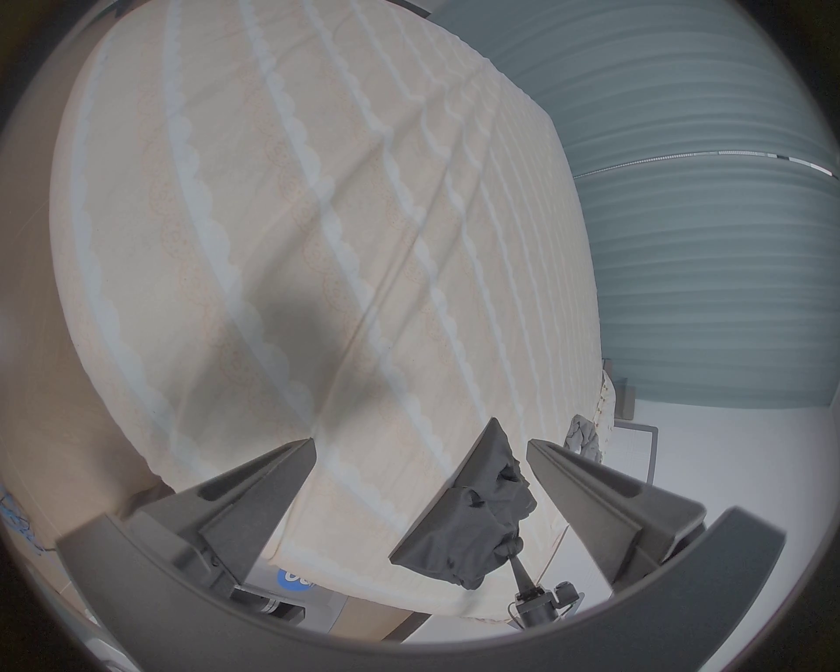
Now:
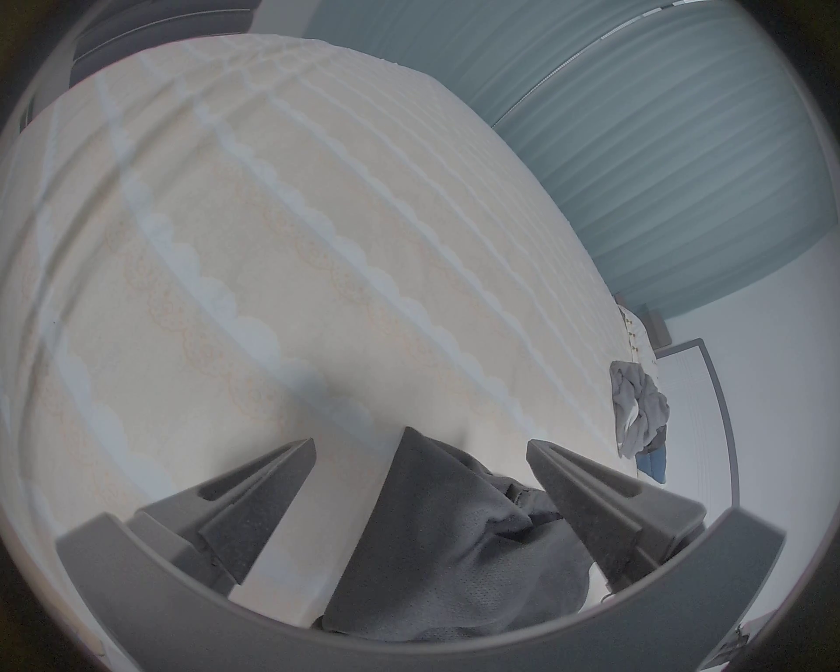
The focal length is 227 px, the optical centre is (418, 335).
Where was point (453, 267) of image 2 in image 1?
[525, 345]
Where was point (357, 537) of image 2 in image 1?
[469, 456]
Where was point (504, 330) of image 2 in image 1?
[531, 382]
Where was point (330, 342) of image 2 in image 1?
[485, 378]
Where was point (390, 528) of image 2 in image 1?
[484, 454]
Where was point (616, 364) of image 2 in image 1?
[578, 417]
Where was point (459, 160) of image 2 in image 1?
[548, 251]
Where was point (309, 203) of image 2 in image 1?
[491, 303]
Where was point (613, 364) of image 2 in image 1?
[576, 416]
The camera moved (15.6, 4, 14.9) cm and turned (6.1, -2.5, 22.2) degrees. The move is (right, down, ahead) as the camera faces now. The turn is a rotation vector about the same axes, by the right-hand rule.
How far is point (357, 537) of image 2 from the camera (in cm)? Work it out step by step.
Same point in image 1: (469, 456)
Lens distortion: too large to triangulate
Estimated depth ≈ 8.3 cm
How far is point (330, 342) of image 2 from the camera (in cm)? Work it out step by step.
Same point in image 1: (485, 378)
Lens distortion: small
Corrected for the turn = (485, 378) rotated by (-6.1, 2.5, -22.2) degrees = (514, 372)
Parallax in x = 514 − 330 = 184 px
Pixels from centre = 514 − 418 = 96 px
Depth = (focal length × move right − pixels from centre × move ahead) / parallax = (227 × 15.6 − 96 × 14.9) / 184 = (3541.2 − 1430.4) / 184 = 2110.8 / 184 = 11.5 cm
